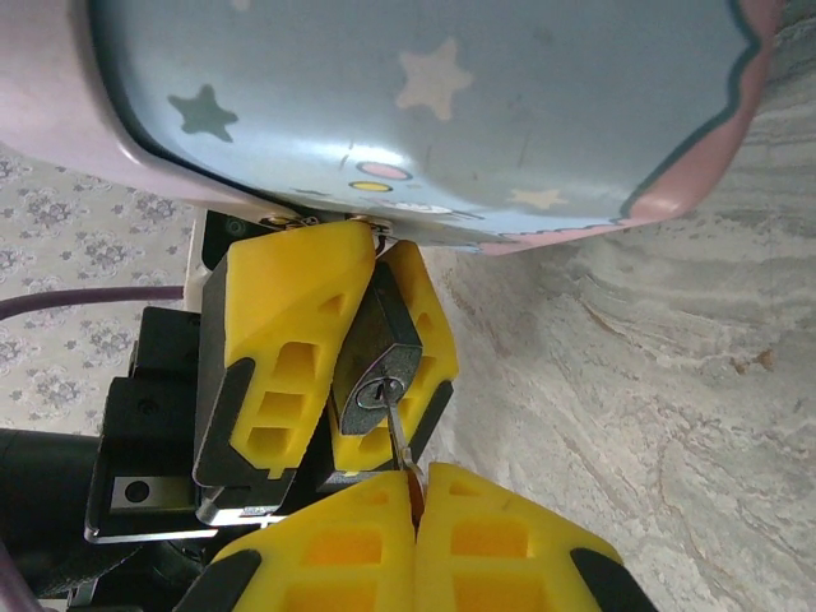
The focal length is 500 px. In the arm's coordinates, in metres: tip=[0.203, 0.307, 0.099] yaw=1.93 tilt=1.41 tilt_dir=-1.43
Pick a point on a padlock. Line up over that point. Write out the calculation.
Padlock: at (378, 361)
Spot straight below the gripper: (791, 449)
Error right in the image ≈ -0.017 m
Error up in the image ≈ 0.021 m
Image right, in the arm's axes = (cos(yaw), sin(yaw)) = (cos(1.93), sin(1.93)) = (-0.352, 0.936)
Image up, in the arm's axes = (-sin(yaw), cos(yaw)) = (-0.936, -0.352)
Move = error right × image right + error up × image up = -0.017 × (-0.352, 0.936) + 0.021 × (-0.936, -0.352) = (-0.014, -0.023) m
Goal = tip + move = (0.203, 0.307) + (-0.014, -0.023) = (0.189, 0.284) m
Length of the move = √((-0.014)² + (-0.023)²) = 0.027 m
Lined up before the move (within 0.02 m)? 0.027 ≥ 0.02, so no
